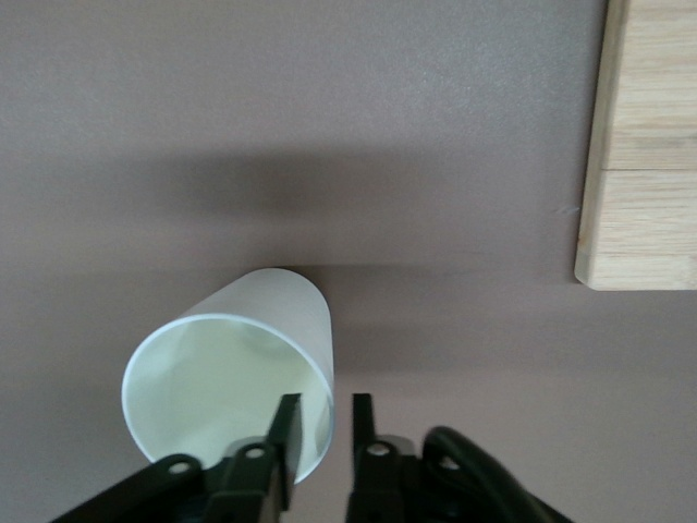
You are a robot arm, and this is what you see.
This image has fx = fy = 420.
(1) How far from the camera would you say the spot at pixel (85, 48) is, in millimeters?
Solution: 190 millimeters
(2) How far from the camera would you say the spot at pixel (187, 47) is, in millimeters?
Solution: 188 millimeters
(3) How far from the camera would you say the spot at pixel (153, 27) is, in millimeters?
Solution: 186 millimeters
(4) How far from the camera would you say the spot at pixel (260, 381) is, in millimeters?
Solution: 206 millimeters
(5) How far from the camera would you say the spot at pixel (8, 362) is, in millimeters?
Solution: 242 millimeters
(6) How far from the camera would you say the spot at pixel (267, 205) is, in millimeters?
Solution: 208 millimeters
